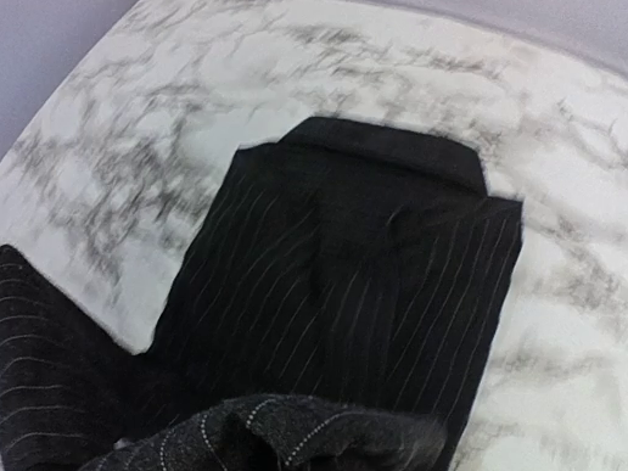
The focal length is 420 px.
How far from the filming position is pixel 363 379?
0.25 metres

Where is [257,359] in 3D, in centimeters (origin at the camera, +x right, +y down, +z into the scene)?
(-3.6, 8.2, 26.6)

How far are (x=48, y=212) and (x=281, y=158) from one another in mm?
278

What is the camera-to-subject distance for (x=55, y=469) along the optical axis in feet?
0.38

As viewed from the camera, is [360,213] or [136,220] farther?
[136,220]

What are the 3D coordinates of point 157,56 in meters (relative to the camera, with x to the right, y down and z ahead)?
(-0.191, -0.224, 0.465)

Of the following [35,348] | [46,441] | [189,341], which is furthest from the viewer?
[189,341]

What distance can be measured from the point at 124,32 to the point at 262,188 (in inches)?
15.81

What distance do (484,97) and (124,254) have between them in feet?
1.13

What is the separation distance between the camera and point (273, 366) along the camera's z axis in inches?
10.29

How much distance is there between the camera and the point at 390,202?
291 millimetres

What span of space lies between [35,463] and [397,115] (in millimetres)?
341

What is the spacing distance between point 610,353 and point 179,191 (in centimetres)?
36.7

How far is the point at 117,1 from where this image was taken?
0.62 m

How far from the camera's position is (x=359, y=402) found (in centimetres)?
24.3

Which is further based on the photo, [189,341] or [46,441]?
[189,341]

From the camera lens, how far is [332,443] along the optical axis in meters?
0.08

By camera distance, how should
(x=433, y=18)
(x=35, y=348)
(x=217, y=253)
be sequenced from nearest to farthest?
(x=35, y=348) < (x=217, y=253) < (x=433, y=18)

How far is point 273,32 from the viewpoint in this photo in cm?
42.9

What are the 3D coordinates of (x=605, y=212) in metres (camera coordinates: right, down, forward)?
(0.222, -0.017, 0.266)

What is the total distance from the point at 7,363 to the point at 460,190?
28.6cm

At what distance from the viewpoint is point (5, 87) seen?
0.50 meters

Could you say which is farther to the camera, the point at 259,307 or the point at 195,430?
the point at 259,307
